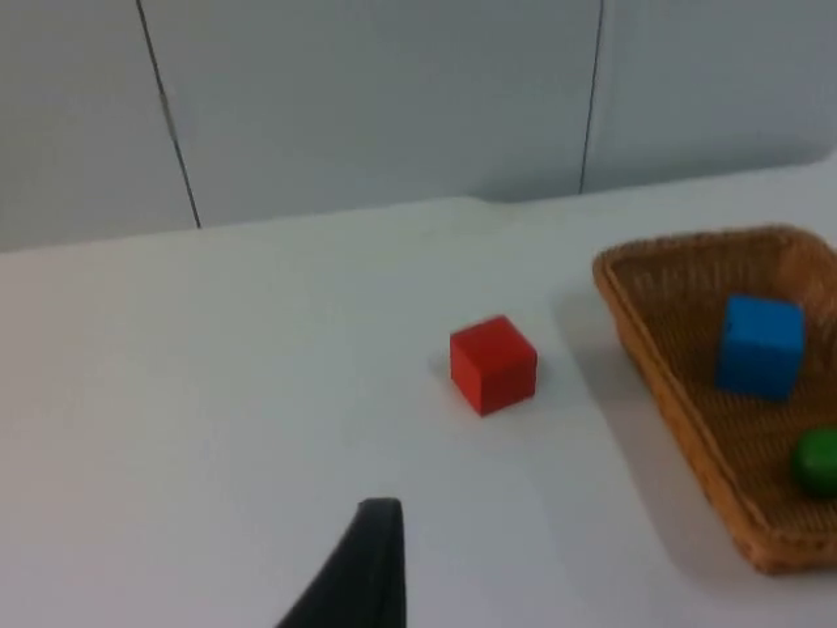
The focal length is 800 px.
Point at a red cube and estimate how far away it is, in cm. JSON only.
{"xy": [493, 365], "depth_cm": 56.5}
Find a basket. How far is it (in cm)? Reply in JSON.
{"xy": [680, 420], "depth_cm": 51.8}
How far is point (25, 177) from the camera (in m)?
0.73
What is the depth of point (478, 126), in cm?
78.4
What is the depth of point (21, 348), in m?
0.67
